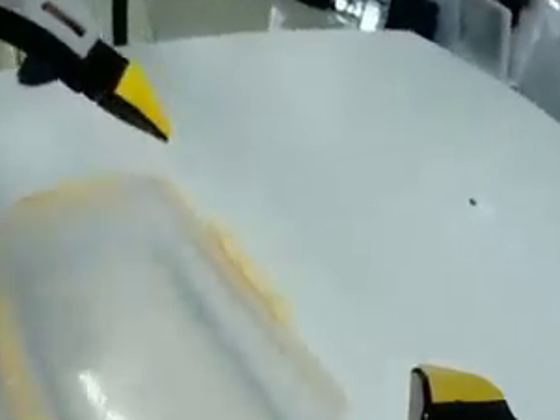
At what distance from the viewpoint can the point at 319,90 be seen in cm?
53.2

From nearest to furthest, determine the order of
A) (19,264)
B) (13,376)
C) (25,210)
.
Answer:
(13,376) < (19,264) < (25,210)

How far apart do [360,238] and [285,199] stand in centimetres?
7.1

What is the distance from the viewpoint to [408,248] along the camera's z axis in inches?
12.69

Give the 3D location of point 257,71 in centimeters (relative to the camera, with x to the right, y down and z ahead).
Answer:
(-2.7, -19.8, 54.2)

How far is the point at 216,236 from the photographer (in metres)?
0.287

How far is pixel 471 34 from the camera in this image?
1.807 m

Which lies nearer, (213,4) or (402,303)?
(402,303)

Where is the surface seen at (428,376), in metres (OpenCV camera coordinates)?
(0.048, 0.050, 0.107)

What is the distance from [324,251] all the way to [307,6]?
181.26 inches

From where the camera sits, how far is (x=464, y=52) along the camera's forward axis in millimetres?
1895

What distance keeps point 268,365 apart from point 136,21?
3.423 metres

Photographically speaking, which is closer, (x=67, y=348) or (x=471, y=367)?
(x=67, y=348)

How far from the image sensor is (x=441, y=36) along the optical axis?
3.397 m

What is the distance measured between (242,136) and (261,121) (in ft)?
0.144

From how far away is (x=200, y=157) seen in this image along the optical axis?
0.357 metres

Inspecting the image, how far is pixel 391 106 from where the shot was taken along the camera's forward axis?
1.775 feet

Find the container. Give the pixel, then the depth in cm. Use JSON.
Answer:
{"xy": [160, 363], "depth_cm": 20.4}
